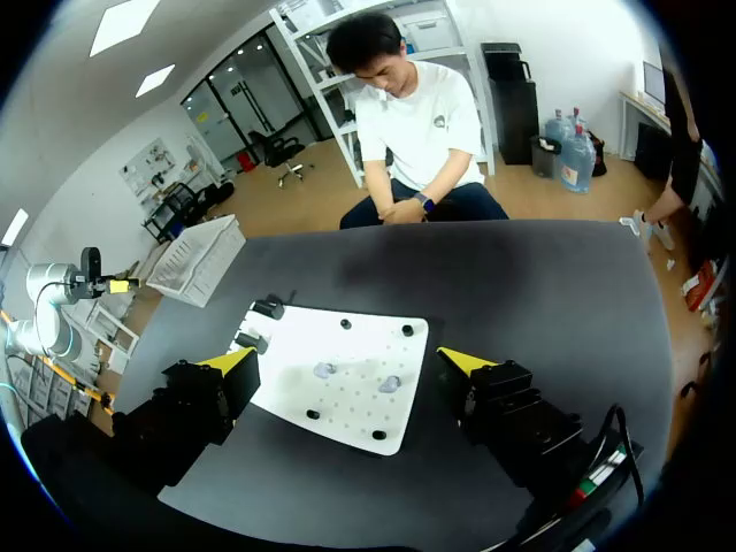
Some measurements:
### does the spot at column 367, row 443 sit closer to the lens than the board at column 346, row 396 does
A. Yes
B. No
A

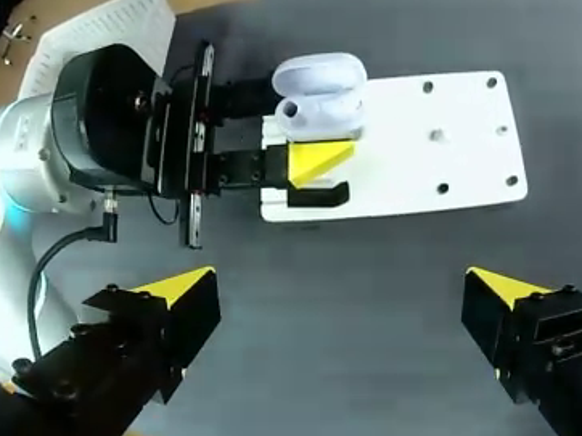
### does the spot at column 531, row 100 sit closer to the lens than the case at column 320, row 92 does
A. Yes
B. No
B

